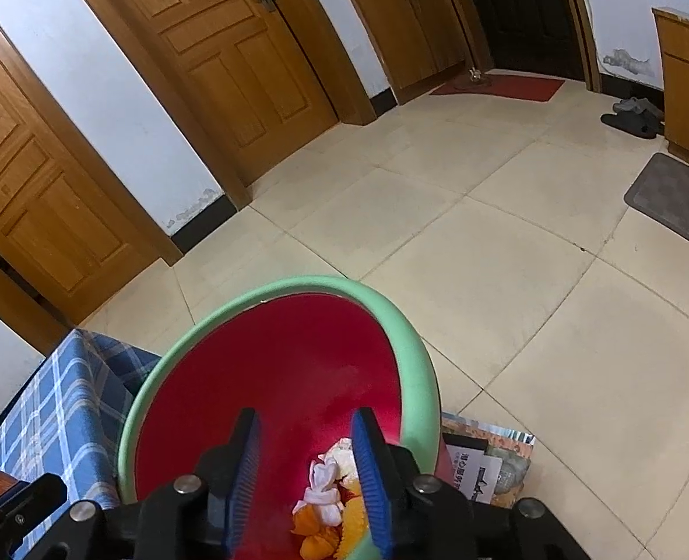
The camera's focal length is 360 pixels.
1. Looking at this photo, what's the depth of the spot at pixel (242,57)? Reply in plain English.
The spot at pixel (242,57) has a depth from the camera of 1.7 m.
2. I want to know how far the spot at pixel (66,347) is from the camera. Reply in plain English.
Looking through the camera, the spot at pixel (66,347) is about 0.4 m away.
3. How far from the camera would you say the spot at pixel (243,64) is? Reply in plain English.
Looking through the camera, the spot at pixel (243,64) is about 1.7 m away.
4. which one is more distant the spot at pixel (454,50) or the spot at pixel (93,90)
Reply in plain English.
In terms of distance to the camera, between the spot at pixel (454,50) and the spot at pixel (93,90) the larger belongs to the spot at pixel (454,50).
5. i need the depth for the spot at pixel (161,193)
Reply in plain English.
The camera sees the spot at pixel (161,193) at a depth of 1.5 m.
